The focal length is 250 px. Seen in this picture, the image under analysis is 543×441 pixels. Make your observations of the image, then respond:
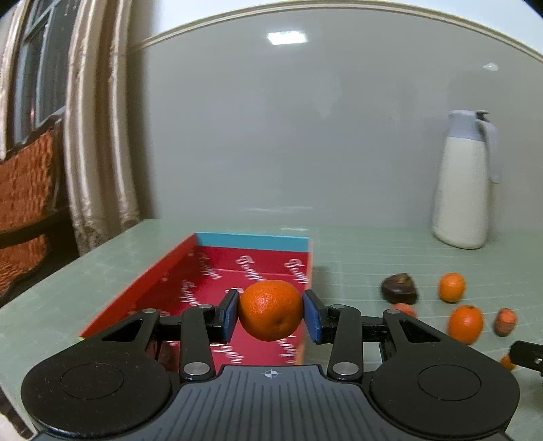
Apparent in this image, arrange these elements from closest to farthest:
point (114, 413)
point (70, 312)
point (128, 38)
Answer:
1. point (114, 413)
2. point (70, 312)
3. point (128, 38)

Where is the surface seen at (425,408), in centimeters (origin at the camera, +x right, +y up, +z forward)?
(3.5, -4.0, 3.9)

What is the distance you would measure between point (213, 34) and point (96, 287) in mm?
620

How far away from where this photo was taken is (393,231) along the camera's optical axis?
19.10 inches

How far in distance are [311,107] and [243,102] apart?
0.159m

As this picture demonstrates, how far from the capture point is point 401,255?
38.7 centimetres

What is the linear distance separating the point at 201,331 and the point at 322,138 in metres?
0.515

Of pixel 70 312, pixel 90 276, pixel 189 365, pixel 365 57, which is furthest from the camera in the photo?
pixel 365 57

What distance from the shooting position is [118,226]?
0.634 meters

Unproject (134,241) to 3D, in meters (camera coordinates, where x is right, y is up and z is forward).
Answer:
(-0.288, -0.014, 0.485)

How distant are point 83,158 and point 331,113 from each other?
621mm

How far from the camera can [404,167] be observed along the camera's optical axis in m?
0.486

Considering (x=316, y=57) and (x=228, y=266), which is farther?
(x=316, y=57)

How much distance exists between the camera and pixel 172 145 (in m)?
0.607

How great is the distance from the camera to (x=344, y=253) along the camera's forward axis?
406 mm

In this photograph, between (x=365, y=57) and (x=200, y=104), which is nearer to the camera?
(x=365, y=57)

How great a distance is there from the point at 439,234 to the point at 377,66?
1.245 feet

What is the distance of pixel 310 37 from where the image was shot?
440 millimetres

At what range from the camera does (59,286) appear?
0.298 m

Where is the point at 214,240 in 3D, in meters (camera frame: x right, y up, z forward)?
(-0.078, -0.008, 0.349)

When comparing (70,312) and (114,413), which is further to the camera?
(70,312)

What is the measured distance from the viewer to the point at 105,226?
59.0 cm

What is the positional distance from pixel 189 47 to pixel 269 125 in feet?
1.061
